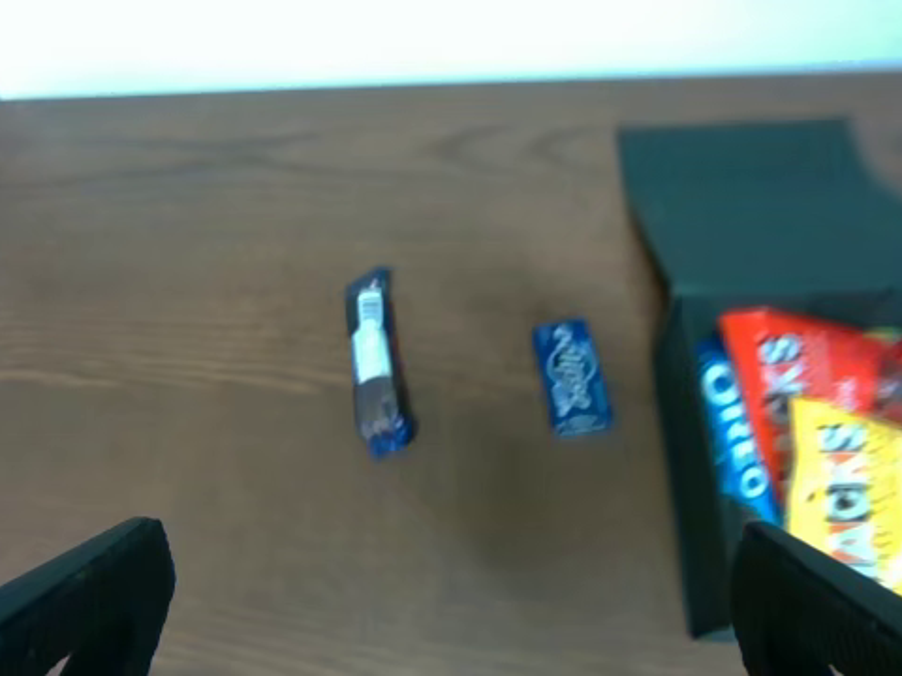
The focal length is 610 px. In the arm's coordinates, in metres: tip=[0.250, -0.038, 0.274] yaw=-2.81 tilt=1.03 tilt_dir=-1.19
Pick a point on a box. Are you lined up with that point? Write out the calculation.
Box: at (773, 226)
Spot straight below the gripper: below the image
Offset right in the image ≈ 0.212 m
Offset up in the image ≈ 0.279 m
Image right, in the arm's axes = (cos(yaw), sin(yaw)) = (cos(-2.81), sin(-2.81)) = (-0.946, -0.326)
Image up, in the arm's axes = (-sin(yaw), cos(yaw)) = (0.326, -0.946)
Move = offset right × image right + offset up × image up = 0.212 × (-0.946, -0.326) + 0.279 × (0.326, -0.946) = (-0.110, -0.333) m
Target = tip + move = (0.250, -0.038) + (-0.110, -0.333) = (0.140, -0.371) m
Length of the move = √((-0.110)² + (-0.333)²) = 0.351 m
Lined up (within 0.02 m)? 0.351 ≥ 0.02, so no
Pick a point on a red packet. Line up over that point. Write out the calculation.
Red packet: at (803, 357)
Spot straight below the gripper: below the image
Offset right in the image ≈ 0.187 m
Offset up in the image ≈ 0.157 m
Image right, in the arm's axes = (cos(yaw), sin(yaw)) = (cos(-2.81), sin(-2.81)) = (-0.946, -0.326)
Image up, in the arm's axes = (-sin(yaw), cos(yaw)) = (0.326, -0.946)
Move = offset right × image right + offset up × image up = 0.187 × (-0.946, -0.326) + 0.157 × (0.326, -0.946) = (-0.126, -0.209) m
Target = tip + move = (0.250, -0.038) + (-0.126, -0.209) = (0.124, -0.247) m
Length of the move = √((-0.126)² + (-0.209)²) = 0.244 m
Already lined up (within 0.02 m)? 0.244 ≥ 0.02, so no
